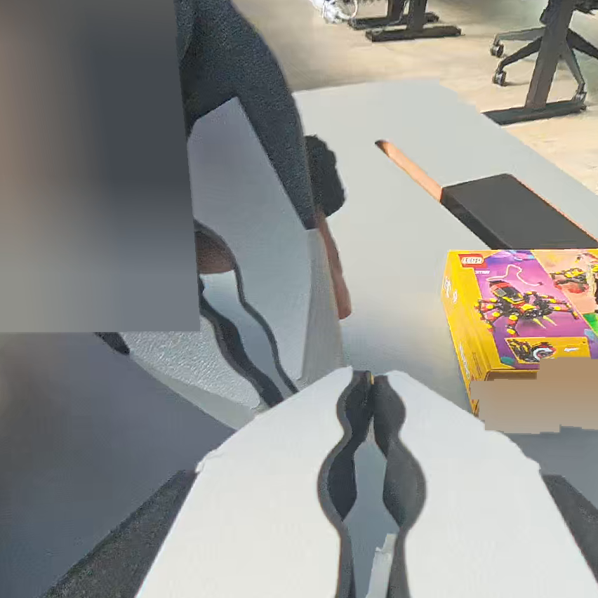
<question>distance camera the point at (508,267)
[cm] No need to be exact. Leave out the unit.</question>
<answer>45</answer>
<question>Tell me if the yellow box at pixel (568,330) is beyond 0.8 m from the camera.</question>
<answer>Nope</answer>
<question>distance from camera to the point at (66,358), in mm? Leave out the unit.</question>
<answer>436</answer>
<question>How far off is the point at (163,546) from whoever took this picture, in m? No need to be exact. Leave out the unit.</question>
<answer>0.08</answer>
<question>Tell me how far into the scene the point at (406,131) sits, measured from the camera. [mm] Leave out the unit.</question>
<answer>739</answer>
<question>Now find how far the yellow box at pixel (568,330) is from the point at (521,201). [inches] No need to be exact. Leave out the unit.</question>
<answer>10</answer>
